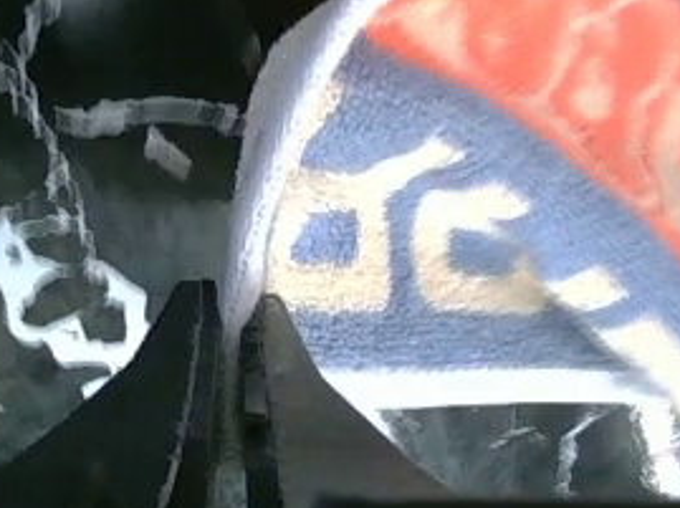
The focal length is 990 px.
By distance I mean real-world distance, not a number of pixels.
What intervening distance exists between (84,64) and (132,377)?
0.277ft

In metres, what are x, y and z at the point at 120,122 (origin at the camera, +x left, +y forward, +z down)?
(0.040, 0.176, -0.024)

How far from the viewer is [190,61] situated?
0.577 ft

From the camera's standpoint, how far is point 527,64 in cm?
19.1

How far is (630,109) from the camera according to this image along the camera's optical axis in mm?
205

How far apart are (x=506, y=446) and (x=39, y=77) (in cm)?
14.7

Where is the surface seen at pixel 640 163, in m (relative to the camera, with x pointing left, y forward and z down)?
(-0.062, 0.209, -0.019)

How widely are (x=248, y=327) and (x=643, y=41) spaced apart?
0.118 m

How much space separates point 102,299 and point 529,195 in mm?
87

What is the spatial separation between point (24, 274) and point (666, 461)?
0.179 meters

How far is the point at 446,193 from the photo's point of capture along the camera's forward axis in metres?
0.194

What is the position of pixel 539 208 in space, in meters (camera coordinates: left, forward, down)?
(-0.040, 0.204, -0.010)

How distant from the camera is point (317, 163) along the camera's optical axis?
0.579 ft

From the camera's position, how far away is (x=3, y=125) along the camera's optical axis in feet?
0.553

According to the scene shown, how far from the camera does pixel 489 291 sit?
0.205 metres

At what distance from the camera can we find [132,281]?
19.2 centimetres

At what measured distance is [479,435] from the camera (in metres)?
0.246
